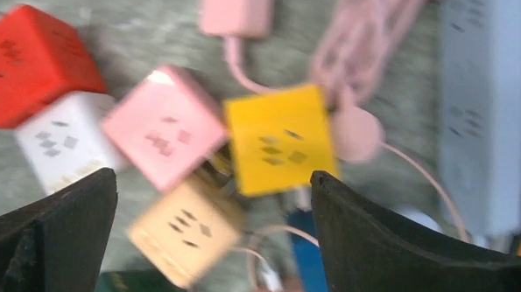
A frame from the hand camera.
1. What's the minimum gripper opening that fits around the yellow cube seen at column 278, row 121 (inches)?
2.3 inches
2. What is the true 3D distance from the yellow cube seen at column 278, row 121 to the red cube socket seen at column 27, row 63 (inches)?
6.2 inches
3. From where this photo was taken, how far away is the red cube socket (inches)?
9.2 inches
